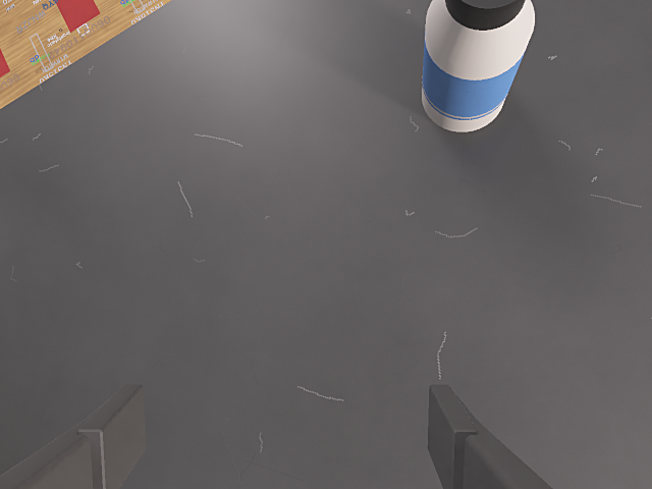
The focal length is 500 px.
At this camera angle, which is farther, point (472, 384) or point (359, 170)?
point (359, 170)

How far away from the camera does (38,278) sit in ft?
0.95

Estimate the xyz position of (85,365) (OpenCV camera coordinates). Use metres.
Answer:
(-0.133, 0.067, 0.276)

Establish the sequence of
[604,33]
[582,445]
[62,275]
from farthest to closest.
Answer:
[62,275] → [604,33] → [582,445]

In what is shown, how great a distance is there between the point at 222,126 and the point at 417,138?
0.11 metres

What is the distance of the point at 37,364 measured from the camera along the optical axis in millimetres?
281

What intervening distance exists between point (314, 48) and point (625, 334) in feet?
0.73

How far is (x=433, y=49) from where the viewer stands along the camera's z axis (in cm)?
20.9

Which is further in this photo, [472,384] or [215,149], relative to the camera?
[215,149]

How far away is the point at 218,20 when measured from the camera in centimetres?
30.3

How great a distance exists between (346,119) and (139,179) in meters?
0.12

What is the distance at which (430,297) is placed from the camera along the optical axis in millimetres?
253

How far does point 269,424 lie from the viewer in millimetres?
255

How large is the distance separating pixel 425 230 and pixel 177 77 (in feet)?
0.57

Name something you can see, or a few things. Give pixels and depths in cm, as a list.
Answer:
- bottle [472,58]: 20.1 cm

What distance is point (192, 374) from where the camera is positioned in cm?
26.6

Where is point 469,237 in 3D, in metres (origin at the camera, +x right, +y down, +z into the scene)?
(0.073, -0.003, 0.256)

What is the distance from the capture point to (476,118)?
0.25 m
